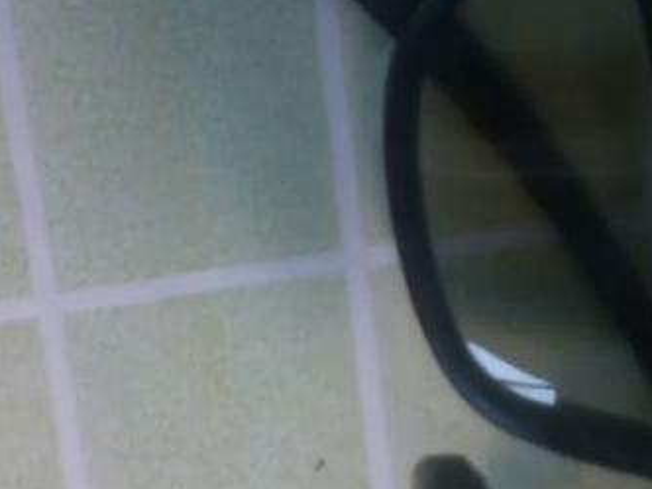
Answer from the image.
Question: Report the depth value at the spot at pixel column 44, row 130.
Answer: approximately 15.2 centimetres

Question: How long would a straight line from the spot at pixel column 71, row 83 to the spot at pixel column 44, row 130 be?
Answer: approximately 0.7 centimetres

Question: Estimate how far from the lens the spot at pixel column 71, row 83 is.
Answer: approximately 15.3 centimetres

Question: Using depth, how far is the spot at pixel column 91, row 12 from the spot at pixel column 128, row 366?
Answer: approximately 4.5 centimetres

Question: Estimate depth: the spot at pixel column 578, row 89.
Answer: approximately 15.9 centimetres

